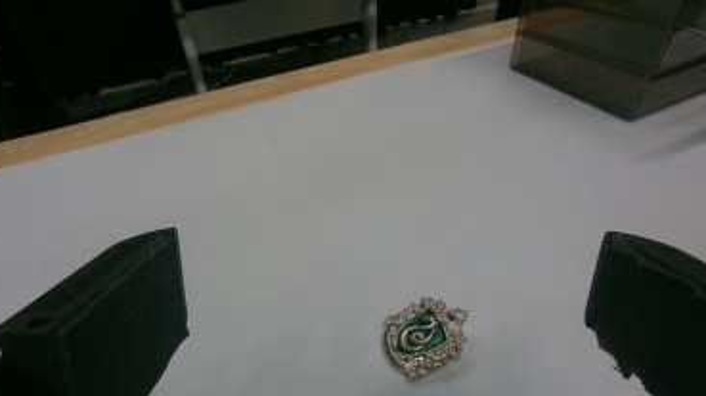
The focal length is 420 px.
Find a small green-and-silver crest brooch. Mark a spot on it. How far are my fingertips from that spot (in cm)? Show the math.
Where the fingertips would meet: at (381, 257), depth ≈ 11.4 cm
Small green-and-silver crest brooch: at (423, 330), depth ≈ 19.0 cm
Ahead = object depth - fingertip depth = 19.0 - 11.4 = 7.6 cm
Right of the fingertips ≈ 2.6 cm
Down from the fingertips ≈ 3.8 cm
Straight-line distance = √(ahead² + right² + down²) = √(7.6² + 2.6² + 3.8²) = 8.9 cm
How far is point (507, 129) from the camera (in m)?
0.33
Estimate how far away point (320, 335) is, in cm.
20.3
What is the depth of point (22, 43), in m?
1.20
